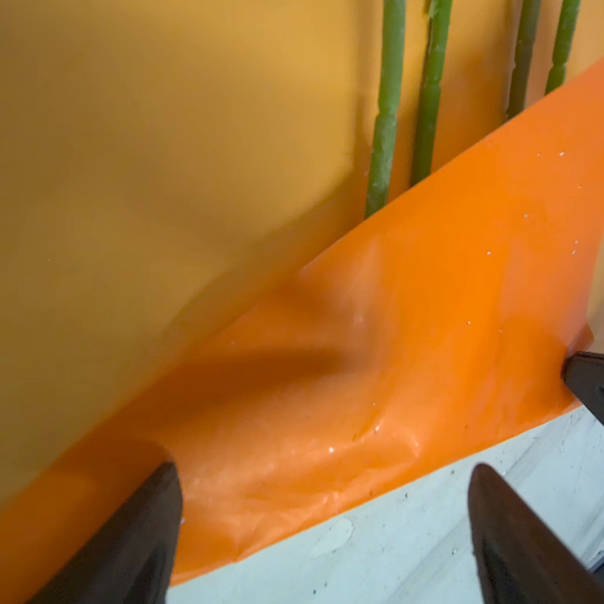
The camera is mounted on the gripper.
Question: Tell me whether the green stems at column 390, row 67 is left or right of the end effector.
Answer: right

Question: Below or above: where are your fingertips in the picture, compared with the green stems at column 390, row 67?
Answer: below

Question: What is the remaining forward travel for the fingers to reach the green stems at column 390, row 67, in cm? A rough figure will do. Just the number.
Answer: 5

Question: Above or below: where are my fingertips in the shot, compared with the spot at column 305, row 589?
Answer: above

